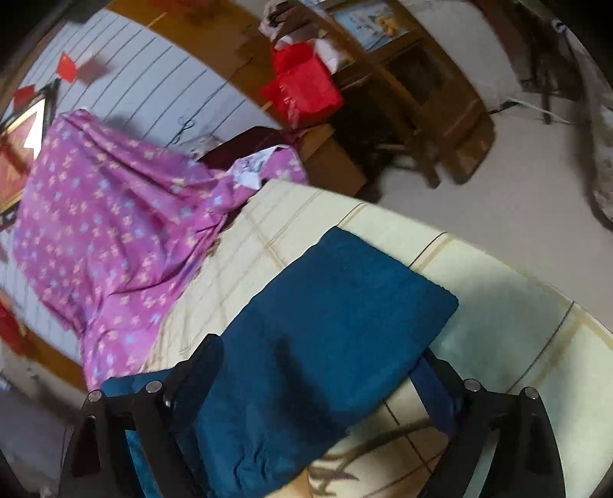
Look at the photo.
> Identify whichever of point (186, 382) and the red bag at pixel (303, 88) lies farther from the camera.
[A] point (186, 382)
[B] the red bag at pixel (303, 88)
B
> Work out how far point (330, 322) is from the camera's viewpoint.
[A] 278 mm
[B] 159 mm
B
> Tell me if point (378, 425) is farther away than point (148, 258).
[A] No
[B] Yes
A
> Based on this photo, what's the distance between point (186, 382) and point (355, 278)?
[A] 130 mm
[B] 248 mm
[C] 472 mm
A
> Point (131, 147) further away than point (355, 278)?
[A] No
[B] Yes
B
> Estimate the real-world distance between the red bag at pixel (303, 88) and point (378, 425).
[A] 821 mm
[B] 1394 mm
A
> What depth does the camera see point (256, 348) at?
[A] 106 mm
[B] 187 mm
B
